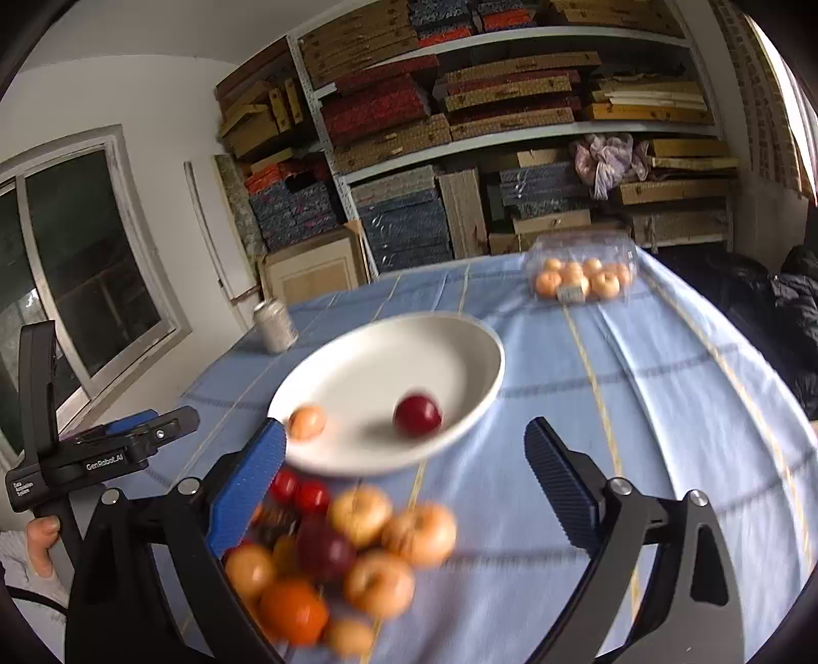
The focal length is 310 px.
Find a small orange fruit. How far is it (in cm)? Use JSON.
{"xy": [307, 422], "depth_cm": 29.0}
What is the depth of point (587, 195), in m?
1.048
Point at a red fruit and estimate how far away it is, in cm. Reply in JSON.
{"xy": [417, 415], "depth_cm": 25.0}
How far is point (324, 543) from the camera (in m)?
0.147
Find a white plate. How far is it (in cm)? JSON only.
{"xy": [409, 348], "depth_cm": 40.8}
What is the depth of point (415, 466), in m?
0.250
